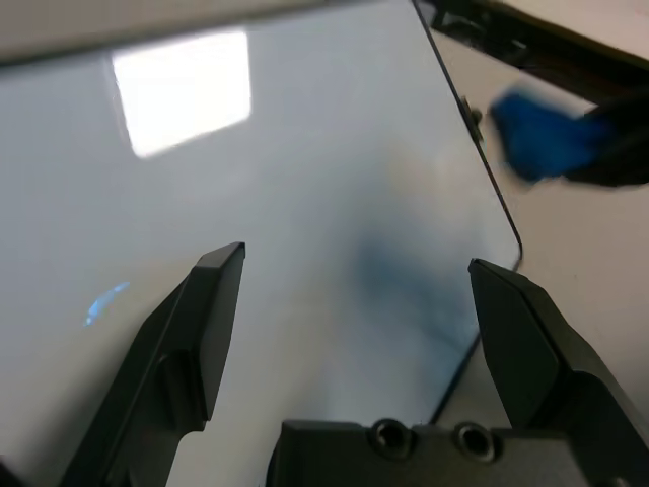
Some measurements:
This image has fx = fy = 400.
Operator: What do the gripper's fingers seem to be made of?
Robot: They seem to be made of hard plastic.
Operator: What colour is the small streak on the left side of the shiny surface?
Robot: The small streak is light blue.
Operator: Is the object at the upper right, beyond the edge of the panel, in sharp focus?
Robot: No, it looks blurry.
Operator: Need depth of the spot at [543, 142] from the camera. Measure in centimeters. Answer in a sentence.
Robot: In camera coordinates, the spot at [543, 142] has a depth of 15.6 cm.
